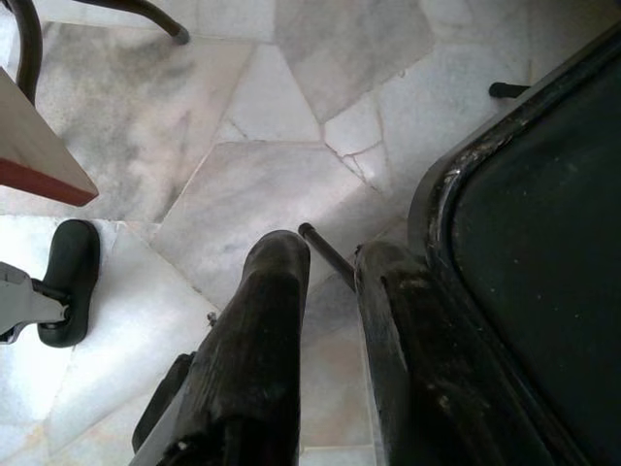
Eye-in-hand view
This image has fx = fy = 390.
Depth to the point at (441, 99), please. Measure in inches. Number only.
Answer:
26.0
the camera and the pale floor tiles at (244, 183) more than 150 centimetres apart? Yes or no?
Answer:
no
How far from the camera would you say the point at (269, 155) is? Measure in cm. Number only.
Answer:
64.3
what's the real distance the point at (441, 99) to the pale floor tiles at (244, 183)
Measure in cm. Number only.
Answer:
36.1
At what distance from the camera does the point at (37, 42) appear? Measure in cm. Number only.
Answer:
44.4
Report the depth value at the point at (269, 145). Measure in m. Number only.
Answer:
0.643
